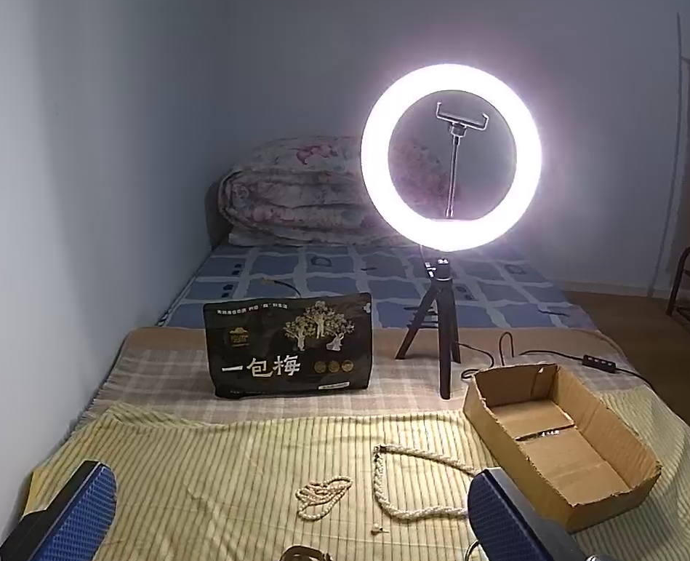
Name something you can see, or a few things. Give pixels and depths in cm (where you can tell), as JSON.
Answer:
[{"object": "tripod", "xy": [450, 174]}, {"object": "long pearl necklace", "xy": [388, 503]}, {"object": "small pearl strand", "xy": [323, 496]}, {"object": "black printed bag", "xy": [290, 356], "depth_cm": 62.6}]

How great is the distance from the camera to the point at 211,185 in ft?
4.52

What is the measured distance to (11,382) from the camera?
0.40 meters

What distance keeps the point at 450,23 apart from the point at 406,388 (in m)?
1.60

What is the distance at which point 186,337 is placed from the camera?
0.78 m

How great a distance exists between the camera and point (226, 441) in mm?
527

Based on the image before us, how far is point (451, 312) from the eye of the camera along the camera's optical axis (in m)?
0.67

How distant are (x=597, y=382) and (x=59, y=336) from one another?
0.86 metres

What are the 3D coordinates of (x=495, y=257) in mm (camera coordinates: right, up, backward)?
(494, 86, -1417)

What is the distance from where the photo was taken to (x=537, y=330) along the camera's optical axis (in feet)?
2.86

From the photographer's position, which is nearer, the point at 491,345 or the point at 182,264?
the point at 491,345

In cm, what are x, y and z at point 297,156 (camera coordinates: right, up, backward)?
(-13.8, 38.0, -133.4)

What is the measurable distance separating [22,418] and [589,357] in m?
0.92

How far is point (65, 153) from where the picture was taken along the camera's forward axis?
0.53 m

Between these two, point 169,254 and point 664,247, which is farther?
point 664,247

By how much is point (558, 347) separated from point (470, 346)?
194 mm

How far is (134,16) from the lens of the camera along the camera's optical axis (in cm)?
70.5

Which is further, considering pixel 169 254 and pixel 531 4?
pixel 531 4
